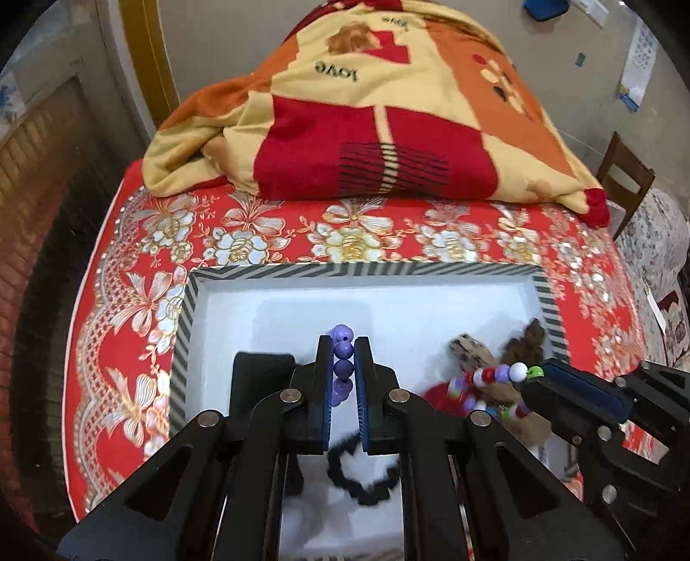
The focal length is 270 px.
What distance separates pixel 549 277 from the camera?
255mm

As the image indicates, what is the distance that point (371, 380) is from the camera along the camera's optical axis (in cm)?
8.8

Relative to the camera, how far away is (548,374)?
0.309ft

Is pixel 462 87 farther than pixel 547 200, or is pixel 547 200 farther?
pixel 547 200

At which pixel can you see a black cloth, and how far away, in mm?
(258, 380), 159 mm

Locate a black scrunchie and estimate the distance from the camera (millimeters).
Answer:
(362, 474), 158 millimeters

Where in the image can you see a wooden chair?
[625, 172]

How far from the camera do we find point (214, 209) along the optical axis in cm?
25.7

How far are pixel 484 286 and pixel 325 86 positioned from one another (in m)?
0.284

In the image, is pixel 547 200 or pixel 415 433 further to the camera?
pixel 547 200

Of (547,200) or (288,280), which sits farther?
(547,200)

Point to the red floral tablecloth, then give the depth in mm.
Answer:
(129,345), 185 mm

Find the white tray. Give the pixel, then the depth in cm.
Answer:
[301, 297], 21.8 cm

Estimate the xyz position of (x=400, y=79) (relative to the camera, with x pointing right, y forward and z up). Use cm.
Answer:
(7.5, 25.9, 25.7)

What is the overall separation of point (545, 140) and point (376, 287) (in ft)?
1.352

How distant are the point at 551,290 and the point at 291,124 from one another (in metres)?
0.320

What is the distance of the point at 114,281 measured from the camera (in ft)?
0.690

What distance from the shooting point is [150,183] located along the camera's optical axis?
0.802 feet

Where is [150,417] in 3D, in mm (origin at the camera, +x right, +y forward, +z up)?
(-161, 160, -114)

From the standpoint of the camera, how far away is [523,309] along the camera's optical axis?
229mm

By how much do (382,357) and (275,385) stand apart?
8.5cm

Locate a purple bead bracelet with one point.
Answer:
(342,351)

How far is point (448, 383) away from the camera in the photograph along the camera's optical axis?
18.3 cm
